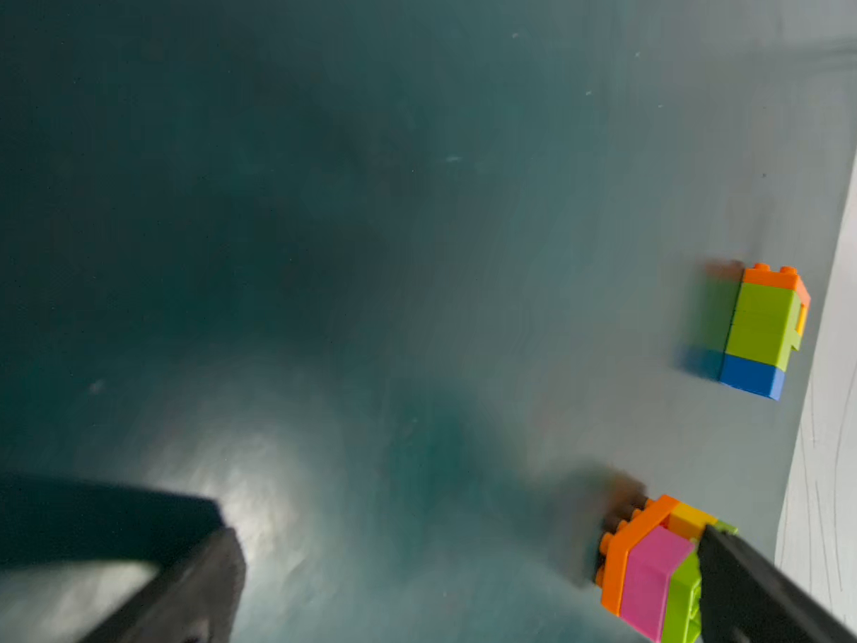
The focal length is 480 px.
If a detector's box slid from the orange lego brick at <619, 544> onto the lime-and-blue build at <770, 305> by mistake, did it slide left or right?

Right

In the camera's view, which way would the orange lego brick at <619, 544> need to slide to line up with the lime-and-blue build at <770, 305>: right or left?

Right

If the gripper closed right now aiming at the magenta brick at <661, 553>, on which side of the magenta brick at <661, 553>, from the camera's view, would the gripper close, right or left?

Left

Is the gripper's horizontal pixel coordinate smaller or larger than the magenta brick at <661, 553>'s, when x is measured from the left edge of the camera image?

Smaller

